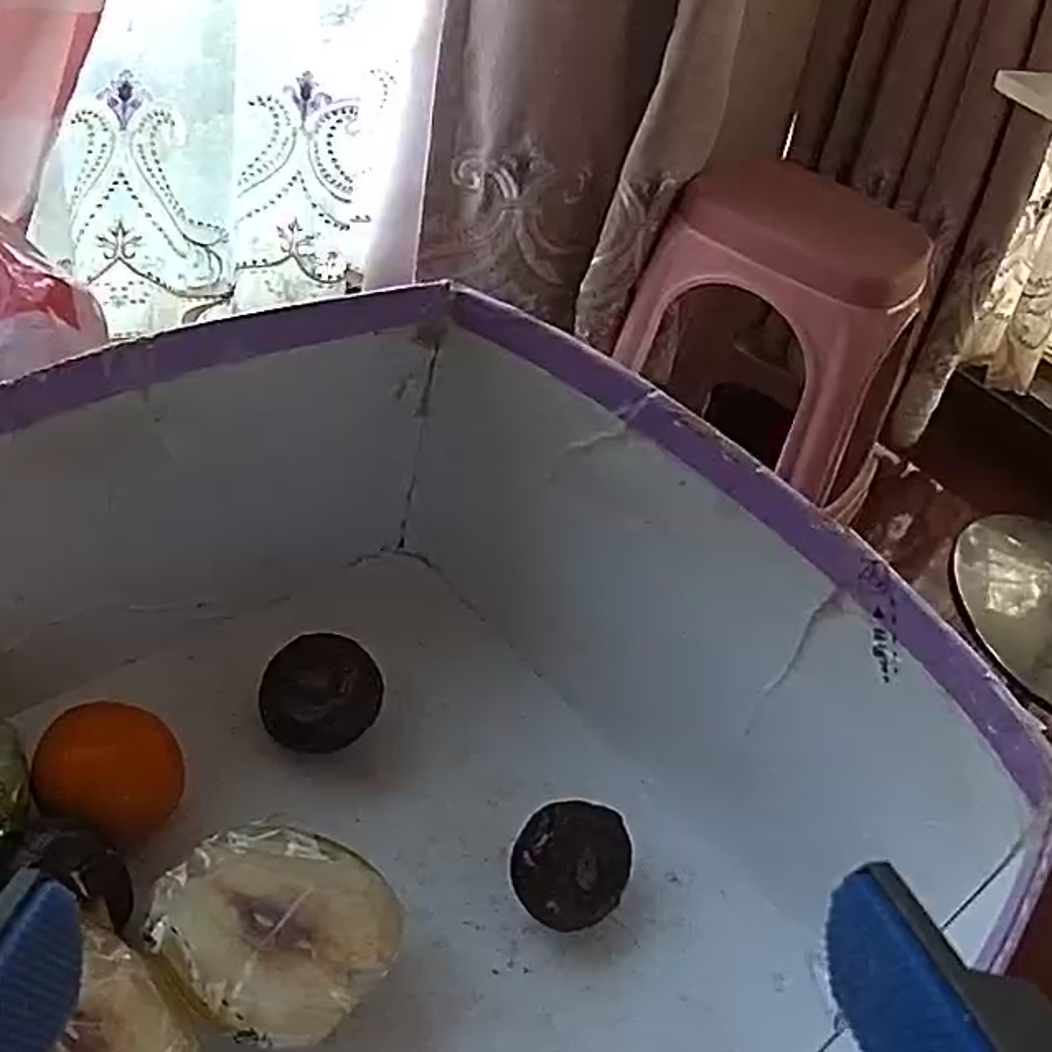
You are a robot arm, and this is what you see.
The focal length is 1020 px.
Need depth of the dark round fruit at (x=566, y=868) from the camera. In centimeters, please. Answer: 28.1 cm, roughly.
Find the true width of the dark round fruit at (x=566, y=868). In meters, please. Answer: It measures about 0.035 m.
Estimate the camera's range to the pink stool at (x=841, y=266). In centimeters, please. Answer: It's about 96.5 cm away.
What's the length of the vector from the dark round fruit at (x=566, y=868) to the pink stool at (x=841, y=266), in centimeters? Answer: Looks like 88.9 cm.
